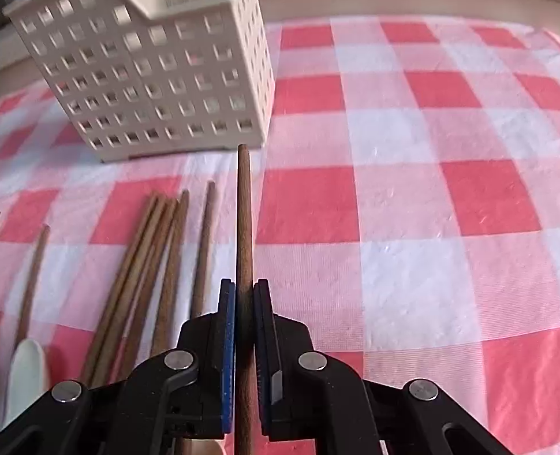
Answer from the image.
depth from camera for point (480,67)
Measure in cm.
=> Approximately 27.1 centimeters.
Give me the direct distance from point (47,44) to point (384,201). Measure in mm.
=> My estimate is 230 millimeters.
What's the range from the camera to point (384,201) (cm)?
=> It's roughly 19.8 centimeters from the lens.
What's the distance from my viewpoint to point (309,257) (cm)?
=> 18.3 centimeters or so.
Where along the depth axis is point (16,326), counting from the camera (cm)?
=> Roughly 17.7 centimeters from the viewpoint.
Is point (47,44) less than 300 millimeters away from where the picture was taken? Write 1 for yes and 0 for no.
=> 1
